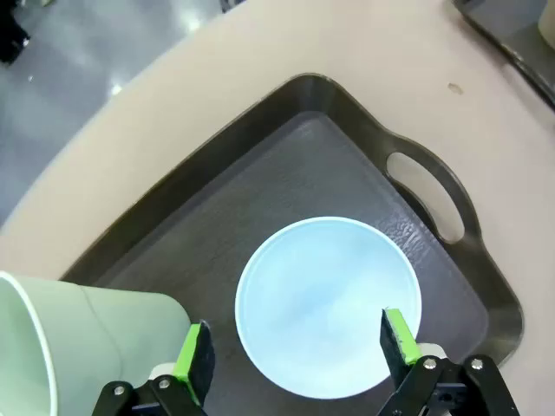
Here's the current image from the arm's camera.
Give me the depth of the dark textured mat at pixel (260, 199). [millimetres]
257
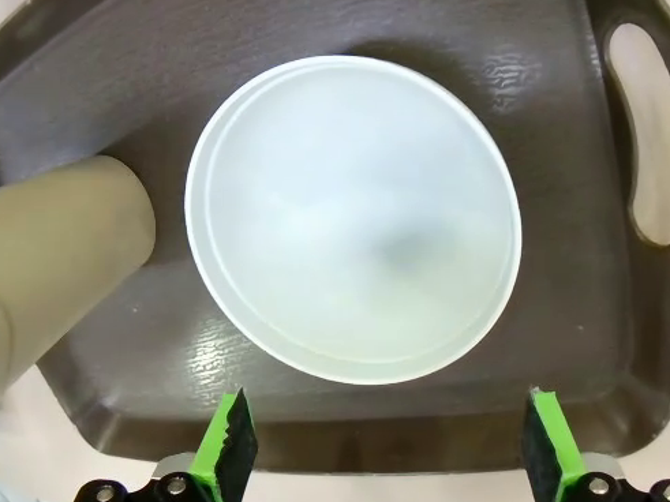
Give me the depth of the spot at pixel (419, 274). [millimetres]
200
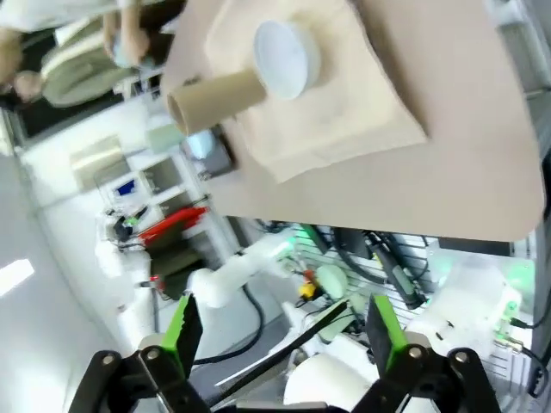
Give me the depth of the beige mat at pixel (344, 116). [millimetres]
395
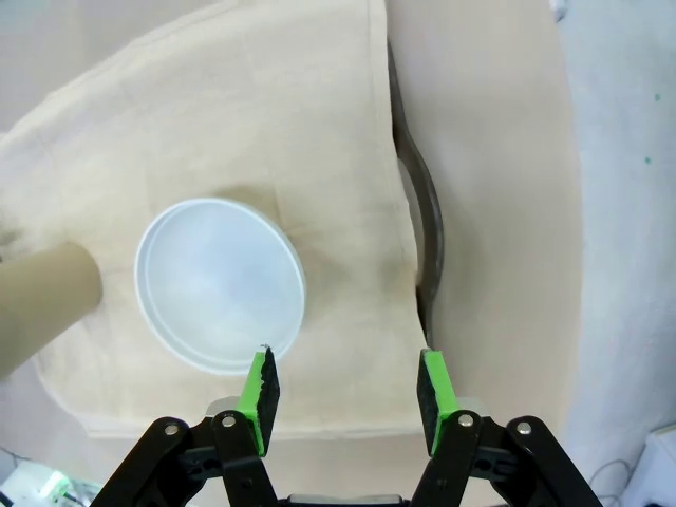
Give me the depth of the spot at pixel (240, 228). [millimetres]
257
